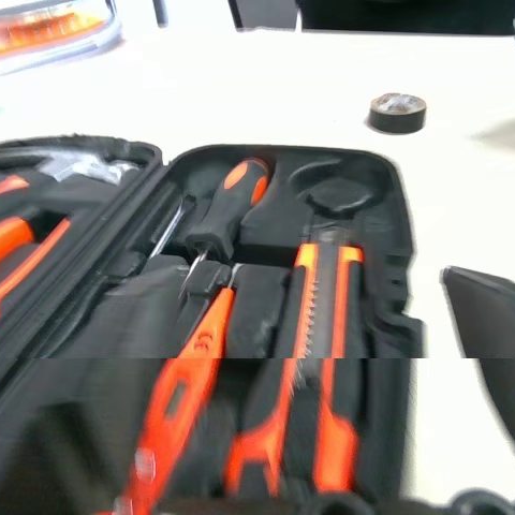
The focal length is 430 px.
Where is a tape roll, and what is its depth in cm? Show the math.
Position in the image: (398, 113)
Endpoints: (370, 109), (424, 117)
Size in the image = √((424 − 370)² + (117 − 109)²) = 55 px
Physical size ≈ 4.2 cm
Distance = focal length × physical size / size in the image = 430 × 4.2 / 55 = 32.8 cm
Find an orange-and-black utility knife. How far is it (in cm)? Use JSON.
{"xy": [295, 444], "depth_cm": 12.6}
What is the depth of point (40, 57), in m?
0.542
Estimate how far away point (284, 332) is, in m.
0.159
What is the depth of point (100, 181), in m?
0.248
